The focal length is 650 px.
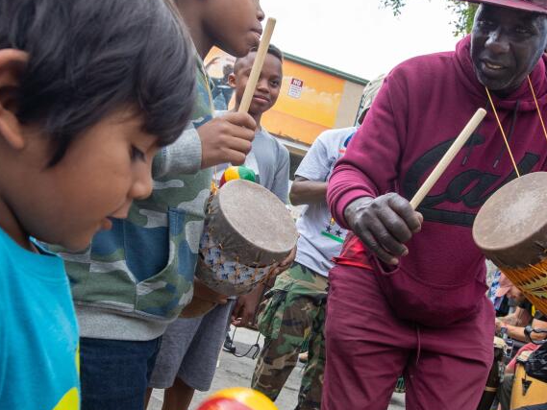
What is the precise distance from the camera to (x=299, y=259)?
3.81 metres

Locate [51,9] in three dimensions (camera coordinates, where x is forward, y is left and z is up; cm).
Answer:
(77, 25, 22)

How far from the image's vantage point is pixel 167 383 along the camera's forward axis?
2.48 meters

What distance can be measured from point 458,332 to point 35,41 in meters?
1.85

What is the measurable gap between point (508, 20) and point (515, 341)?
398cm

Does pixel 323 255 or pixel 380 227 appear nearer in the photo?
pixel 380 227

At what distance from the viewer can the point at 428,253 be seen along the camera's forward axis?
219 centimetres

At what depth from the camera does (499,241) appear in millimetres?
1908

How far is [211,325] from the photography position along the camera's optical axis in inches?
105

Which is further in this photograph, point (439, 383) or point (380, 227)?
point (439, 383)

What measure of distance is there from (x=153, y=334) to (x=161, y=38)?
103 cm

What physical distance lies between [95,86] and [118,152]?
0.28 ft

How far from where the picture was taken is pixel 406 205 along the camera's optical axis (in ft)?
5.94

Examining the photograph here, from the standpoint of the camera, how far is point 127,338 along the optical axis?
1632 mm

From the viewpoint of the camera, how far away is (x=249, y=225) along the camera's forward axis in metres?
1.88

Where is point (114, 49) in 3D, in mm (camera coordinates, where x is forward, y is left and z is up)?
(802, 189, 186)

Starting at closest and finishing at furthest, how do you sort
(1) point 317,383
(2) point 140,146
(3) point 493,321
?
(2) point 140,146 → (3) point 493,321 → (1) point 317,383

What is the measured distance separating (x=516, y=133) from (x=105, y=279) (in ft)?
4.97

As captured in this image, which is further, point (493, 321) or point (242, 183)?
point (493, 321)

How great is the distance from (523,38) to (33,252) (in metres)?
1.82

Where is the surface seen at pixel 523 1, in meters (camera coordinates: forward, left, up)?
(2.11, -0.81, 0.66)

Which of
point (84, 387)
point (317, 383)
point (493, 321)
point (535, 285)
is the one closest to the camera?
point (84, 387)

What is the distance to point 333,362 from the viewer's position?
2.23 metres
